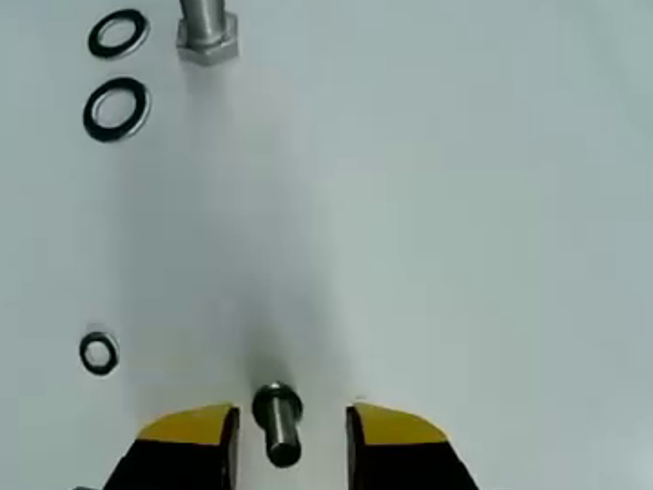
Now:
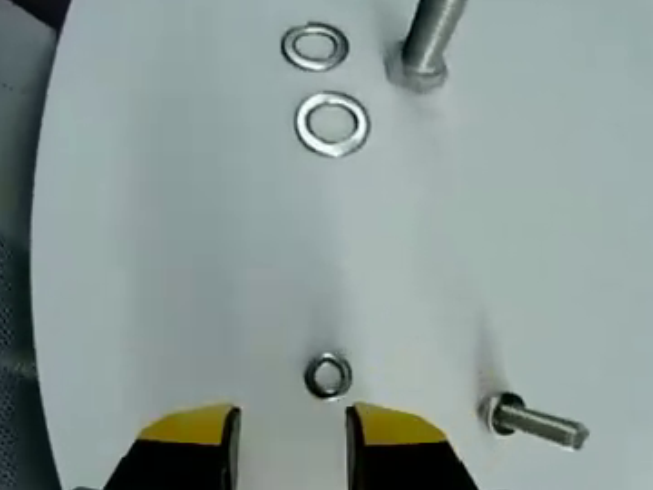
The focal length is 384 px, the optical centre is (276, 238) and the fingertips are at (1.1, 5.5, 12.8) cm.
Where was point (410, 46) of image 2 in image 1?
[190, 16]
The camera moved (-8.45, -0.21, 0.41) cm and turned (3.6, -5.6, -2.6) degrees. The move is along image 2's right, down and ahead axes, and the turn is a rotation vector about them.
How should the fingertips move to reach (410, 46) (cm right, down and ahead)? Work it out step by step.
Match in image 1: (190, 16)
Lens distortion: too large to triangulate
Depth ~ 15.9 cm
Right of the camera ~ 6.4 cm
Down from the camera ~ -9.2 cm
Offset = (right, down, depth) - fingertips = (6.4, -9.2, 15.9) - (1.1, 5.5, 12.8) = (5.3, -14.7, 3.1) cm
Between the fingers? no
